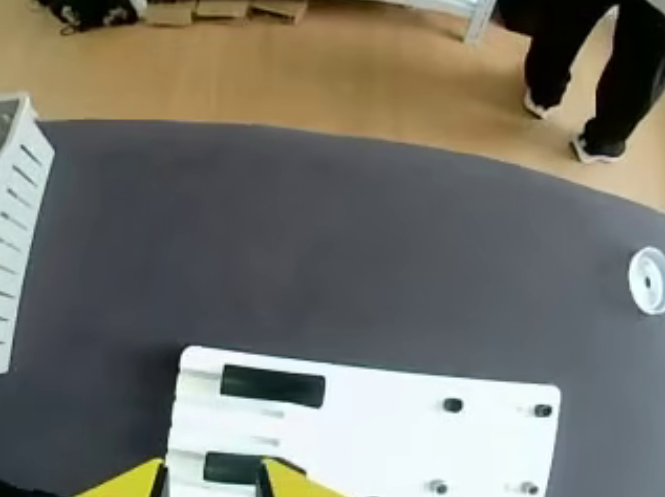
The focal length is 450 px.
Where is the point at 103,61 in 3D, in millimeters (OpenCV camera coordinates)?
(-719, -660, 1258)

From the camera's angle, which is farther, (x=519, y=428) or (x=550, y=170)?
(x=550, y=170)

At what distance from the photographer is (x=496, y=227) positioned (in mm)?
349

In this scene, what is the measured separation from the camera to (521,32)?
4.683ft

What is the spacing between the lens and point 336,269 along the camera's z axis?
1.076 feet

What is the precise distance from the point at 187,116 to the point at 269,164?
0.979 m

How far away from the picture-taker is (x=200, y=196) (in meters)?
0.337

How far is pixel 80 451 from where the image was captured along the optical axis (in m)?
0.270

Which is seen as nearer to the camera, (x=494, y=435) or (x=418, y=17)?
(x=494, y=435)

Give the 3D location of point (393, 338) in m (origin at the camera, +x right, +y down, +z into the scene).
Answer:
(0.045, 0.064, 0.316)

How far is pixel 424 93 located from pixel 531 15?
1.994 ft

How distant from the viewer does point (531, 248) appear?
347 mm

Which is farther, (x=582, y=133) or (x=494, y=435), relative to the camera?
(x=582, y=133)

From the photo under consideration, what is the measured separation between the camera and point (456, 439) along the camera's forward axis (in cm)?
29.3

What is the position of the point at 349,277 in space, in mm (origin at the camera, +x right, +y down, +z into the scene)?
(12, 21, 327)

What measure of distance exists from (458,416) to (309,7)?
1423mm

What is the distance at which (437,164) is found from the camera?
0.361m

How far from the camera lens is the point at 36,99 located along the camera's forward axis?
1.207 meters

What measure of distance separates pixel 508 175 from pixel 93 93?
4.311 ft

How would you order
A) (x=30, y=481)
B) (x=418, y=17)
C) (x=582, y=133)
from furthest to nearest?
(x=418, y=17), (x=582, y=133), (x=30, y=481)

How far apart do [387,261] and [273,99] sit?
1.025m

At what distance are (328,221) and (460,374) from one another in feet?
0.497

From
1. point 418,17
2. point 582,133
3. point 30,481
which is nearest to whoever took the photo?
point 30,481
